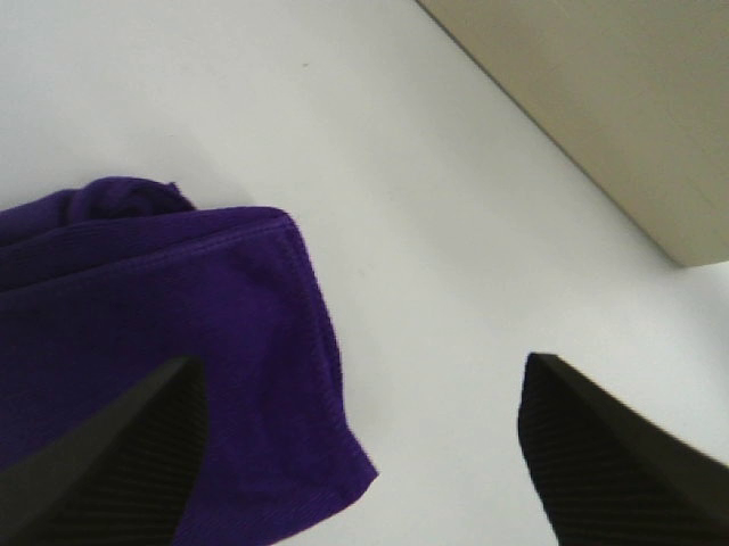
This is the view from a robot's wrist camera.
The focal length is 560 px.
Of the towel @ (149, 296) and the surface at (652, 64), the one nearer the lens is the towel @ (149, 296).
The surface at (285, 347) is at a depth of 24 cm.
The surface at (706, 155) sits 30 cm from the camera.
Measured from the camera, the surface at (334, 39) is 32 cm away.
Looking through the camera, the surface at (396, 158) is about 31 cm away.
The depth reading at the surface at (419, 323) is 29 cm.
